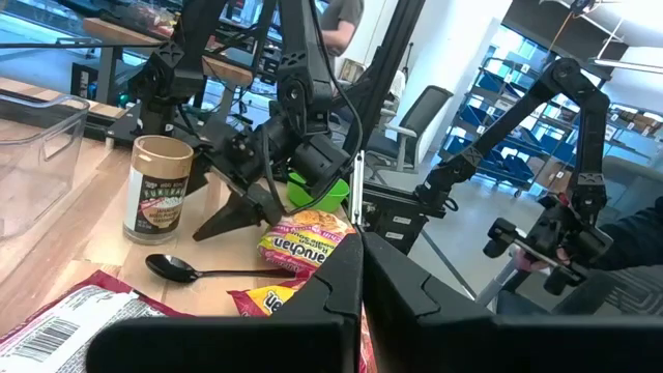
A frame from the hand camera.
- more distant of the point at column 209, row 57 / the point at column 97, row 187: the point at column 209, row 57
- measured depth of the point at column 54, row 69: 292 cm
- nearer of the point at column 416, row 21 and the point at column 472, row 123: the point at column 416, row 21
